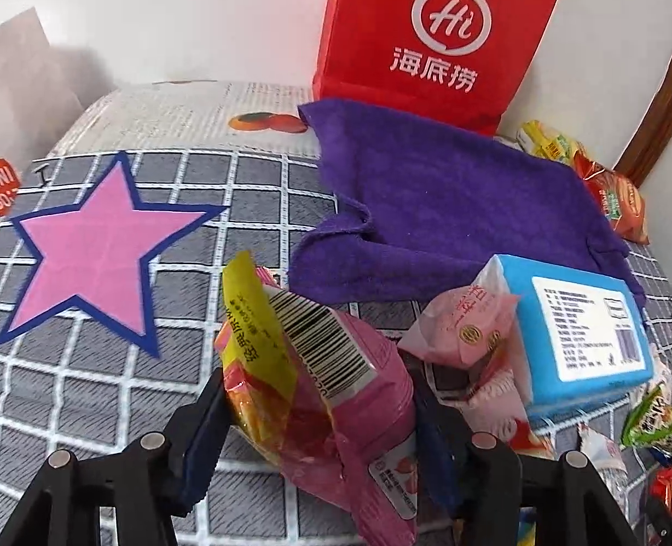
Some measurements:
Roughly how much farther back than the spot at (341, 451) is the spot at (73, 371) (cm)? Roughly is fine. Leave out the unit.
5
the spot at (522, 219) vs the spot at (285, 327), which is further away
spot at (522, 219)
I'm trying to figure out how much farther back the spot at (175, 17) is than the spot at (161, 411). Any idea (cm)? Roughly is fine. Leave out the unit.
16
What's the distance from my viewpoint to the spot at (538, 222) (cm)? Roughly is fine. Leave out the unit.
32
